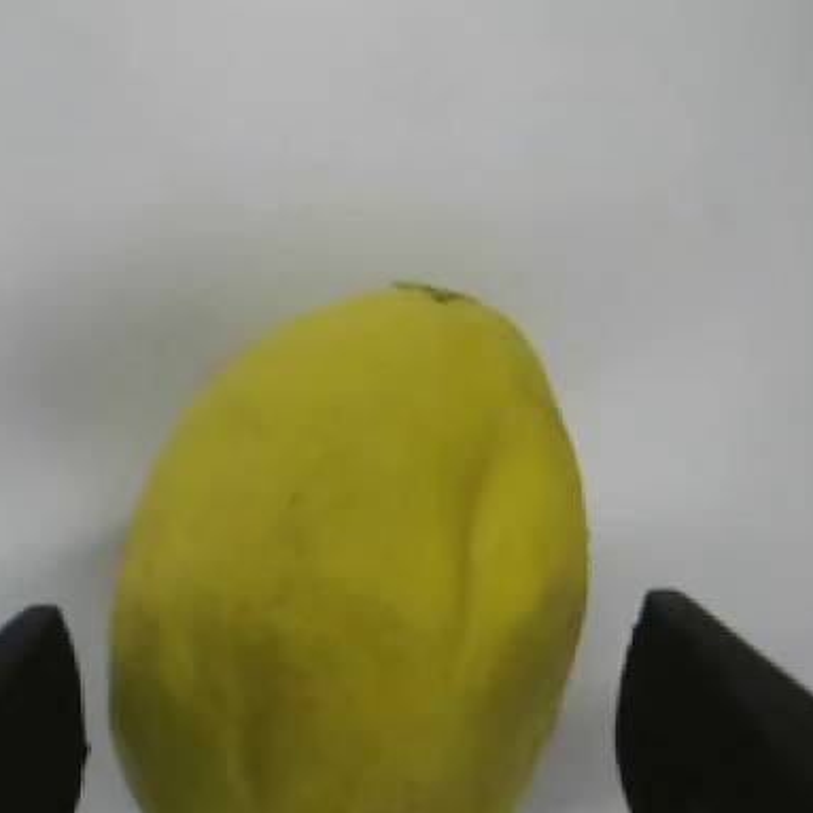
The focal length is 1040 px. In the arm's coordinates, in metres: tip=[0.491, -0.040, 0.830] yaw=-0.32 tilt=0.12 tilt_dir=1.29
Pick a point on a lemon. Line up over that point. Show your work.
Lemon: at (353, 606)
Going straight down, the gripper lands at: (357, 689)
Offset right in the image ≈ -0.001 m
Offset up in the image ≈ 0.015 m
Image right, in the arm's axes = (cos(yaw), sin(yaw)) = (cos(-0.32), sin(-0.32)) = (0.949, -0.315)
Image up, in the arm's axes = (-sin(yaw), cos(yaw)) = (0.315, 0.949)
Move = offset right · image right + offset up · image up = -0.001 · (0.949, -0.315) + 0.015 · (0.315, 0.949) = (0.004, 0.015) m
New position = tip + move = (0.491, -0.040) + (0.004, 0.015) = (0.495, -0.025) m
Distance to move = √(0.004² + 0.015²) = 0.016 m
Lined up before moving (within 0.02 m)? 0.016 < 0.02, so yes
